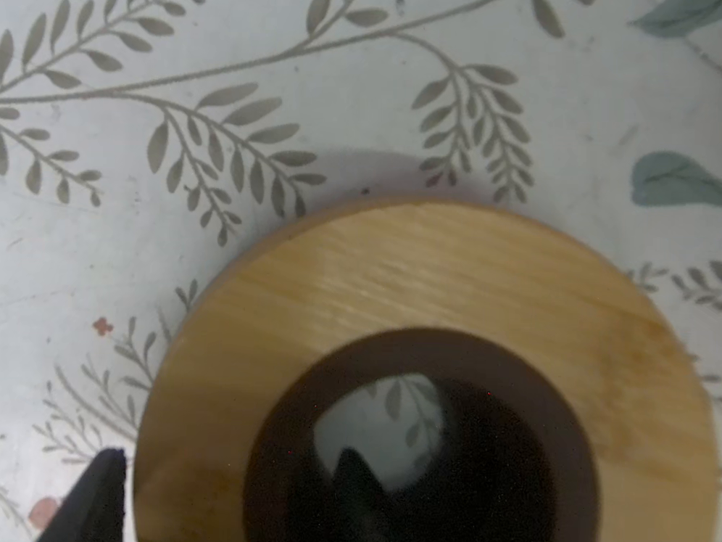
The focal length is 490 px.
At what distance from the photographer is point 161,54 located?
93 mm

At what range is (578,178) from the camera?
0.388 feet

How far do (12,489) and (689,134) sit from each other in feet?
0.546

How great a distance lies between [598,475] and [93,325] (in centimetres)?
9.8

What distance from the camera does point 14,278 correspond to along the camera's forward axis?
3.74 inches

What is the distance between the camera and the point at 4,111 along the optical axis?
8.7 cm

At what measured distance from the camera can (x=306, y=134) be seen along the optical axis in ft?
0.339

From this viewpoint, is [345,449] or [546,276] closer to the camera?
[546,276]

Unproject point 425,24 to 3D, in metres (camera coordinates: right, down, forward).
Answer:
(0.013, -0.049, 0.104)

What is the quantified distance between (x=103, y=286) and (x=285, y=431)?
0.167ft

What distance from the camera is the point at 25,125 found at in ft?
0.292

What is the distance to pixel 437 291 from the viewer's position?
0.280 feet

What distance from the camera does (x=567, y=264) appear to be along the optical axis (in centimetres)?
9.0

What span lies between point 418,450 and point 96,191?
0.090 meters

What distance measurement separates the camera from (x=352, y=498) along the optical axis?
0.099 metres

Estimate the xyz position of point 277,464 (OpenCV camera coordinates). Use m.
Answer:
(-0.015, 0.030, 0.086)

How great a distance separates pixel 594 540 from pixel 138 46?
4.72 inches

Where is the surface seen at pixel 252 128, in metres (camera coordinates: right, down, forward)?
(-0.023, -0.029, 0.100)

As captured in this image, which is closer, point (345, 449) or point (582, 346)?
point (582, 346)
